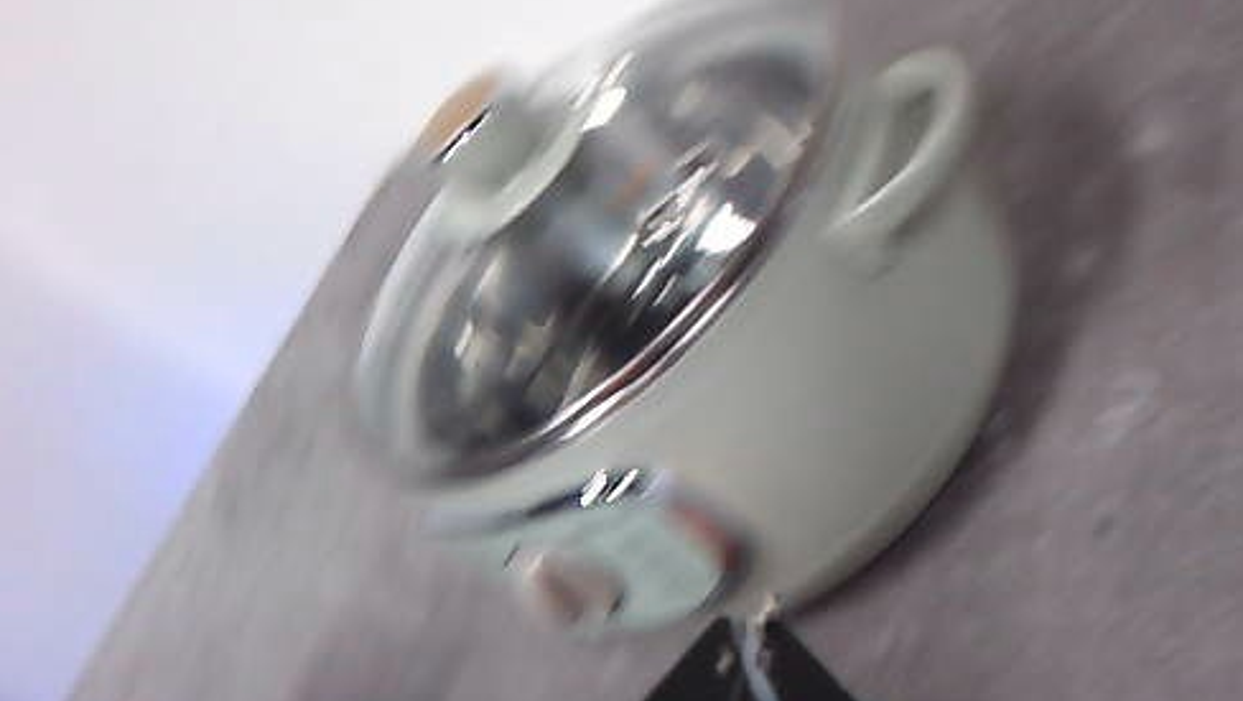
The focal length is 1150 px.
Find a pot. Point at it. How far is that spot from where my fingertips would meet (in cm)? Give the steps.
Where the fingertips would meet: at (745, 646), depth ≈ 13.4 cm
Pot: at (688, 327), depth ≈ 33.5 cm
Ahead = object depth - fingertip depth = 33.5 - 13.4 = 20.1 cm
Right of the fingertips ≈ -1.7 cm
Down from the fingertips ≈ -5.4 cm
Straight-line distance = √(ahead² + right² + down²) = √(20.1² + (-1.7)² + (-5.4)²) = 20.9 cm
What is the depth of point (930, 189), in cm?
34.2
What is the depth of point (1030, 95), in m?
0.533
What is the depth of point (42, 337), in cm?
127.9
